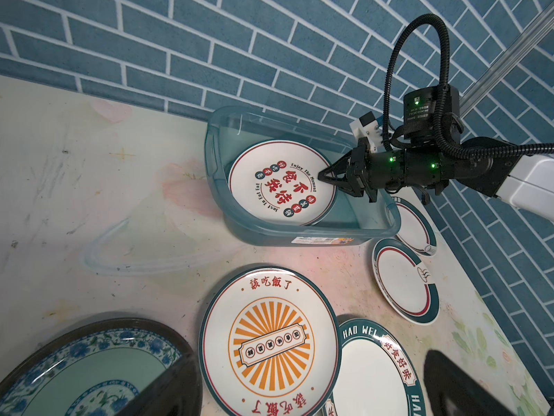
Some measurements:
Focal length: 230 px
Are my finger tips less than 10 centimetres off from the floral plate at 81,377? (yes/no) no
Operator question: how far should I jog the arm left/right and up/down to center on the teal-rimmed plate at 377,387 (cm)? right by 10.0 centimetres, down by 27.6 centimetres
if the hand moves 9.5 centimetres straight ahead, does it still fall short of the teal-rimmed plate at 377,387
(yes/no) yes
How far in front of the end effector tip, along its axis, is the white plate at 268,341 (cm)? around 14.5 centimetres
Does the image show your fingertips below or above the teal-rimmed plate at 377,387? above
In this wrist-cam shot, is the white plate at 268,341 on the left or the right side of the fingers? left
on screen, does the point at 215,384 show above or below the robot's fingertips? below
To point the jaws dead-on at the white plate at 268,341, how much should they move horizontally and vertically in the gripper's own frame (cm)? left by 5.6 centimetres, down by 18.0 centimetres
